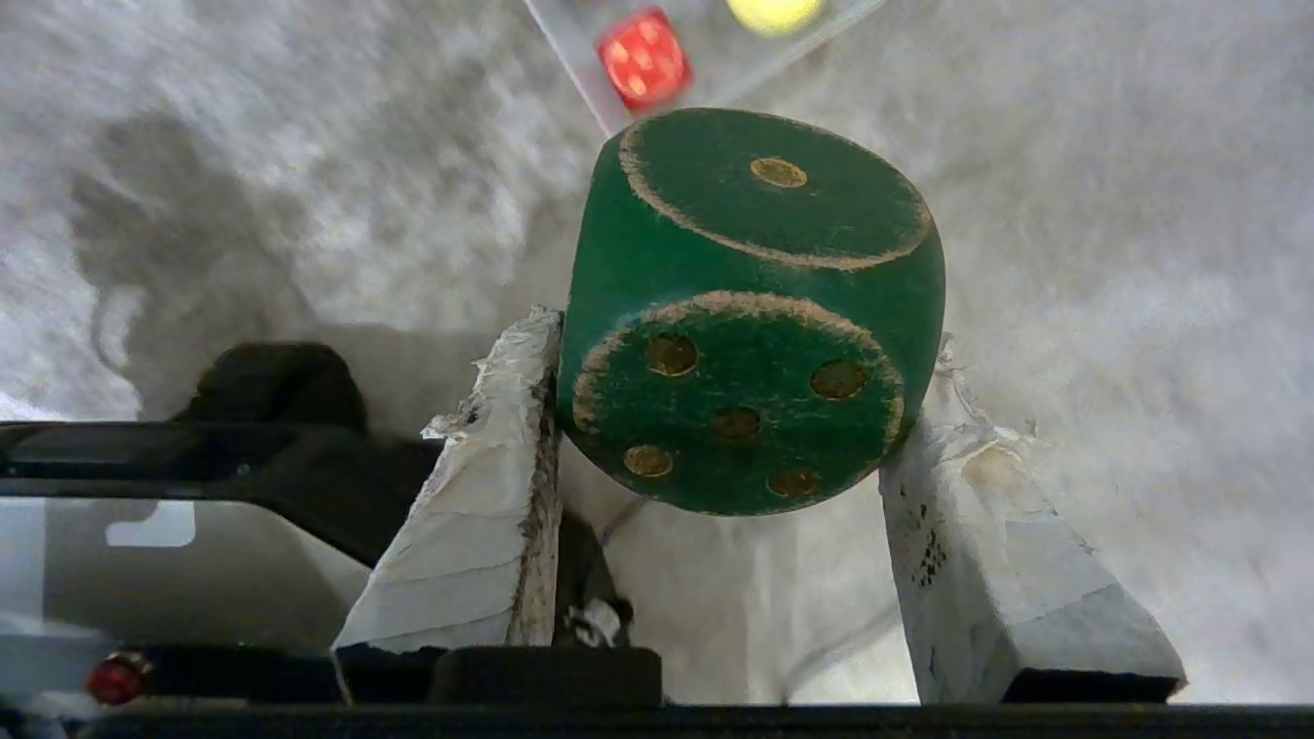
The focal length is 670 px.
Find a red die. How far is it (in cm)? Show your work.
Location: (641, 52)
Edge pixels: (609, 78), (678, 43)
Apparent size = sqrt((678 - 609)**2 + (78 - 43)**2) = 77 px
Real size ~ 4.8 cm
Distance from the camera = focal length * real size / apparent size = 670 * 4.8 / 77 = 41.8 cm
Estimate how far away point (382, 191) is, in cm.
50.2
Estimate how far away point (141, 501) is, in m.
0.32
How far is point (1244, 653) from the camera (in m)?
0.64
